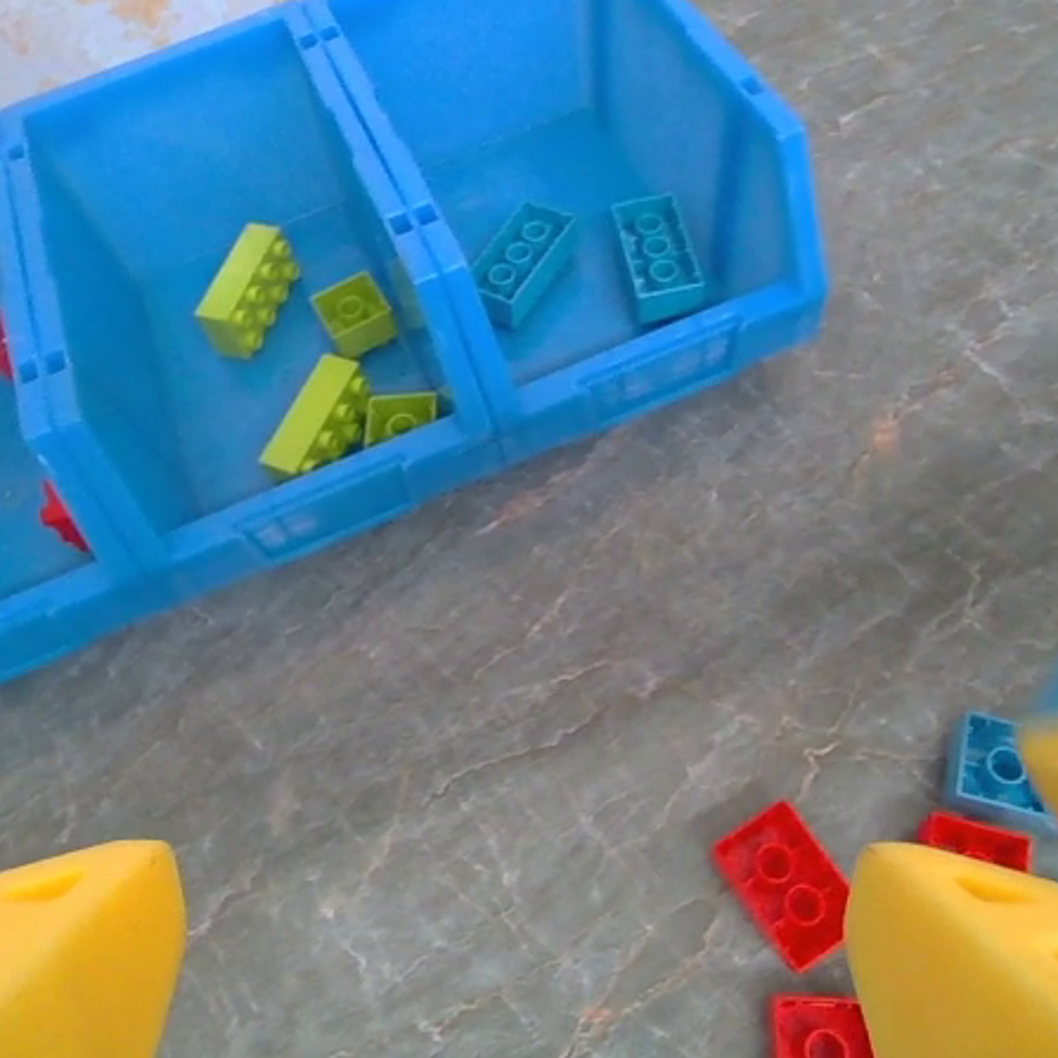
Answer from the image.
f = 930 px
If the robot picked up the blue brick @ (666, 275), it would carry it to the lime green brick @ (356, 313) by moving it to the left in the frame.
With respect to the blue brick @ (666, 275), the lime green lego @ (252, 287) is positioned to the left in the frame.
